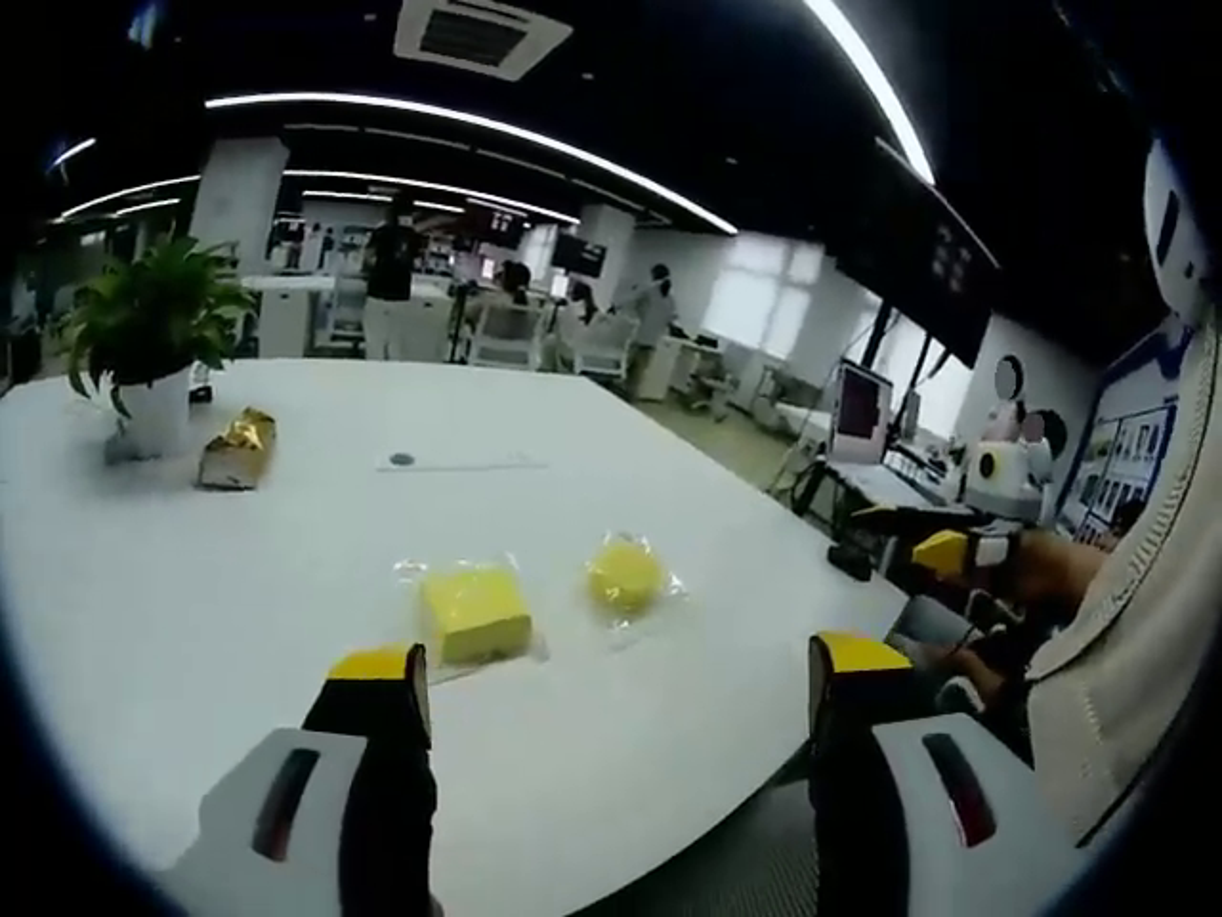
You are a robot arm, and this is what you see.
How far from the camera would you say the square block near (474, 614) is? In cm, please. 30.5 centimetres.
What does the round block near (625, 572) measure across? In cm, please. 8.1 centimetres.
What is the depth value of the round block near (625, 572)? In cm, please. 42.4 centimetres.
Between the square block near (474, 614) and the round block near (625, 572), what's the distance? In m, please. 0.175 metres.
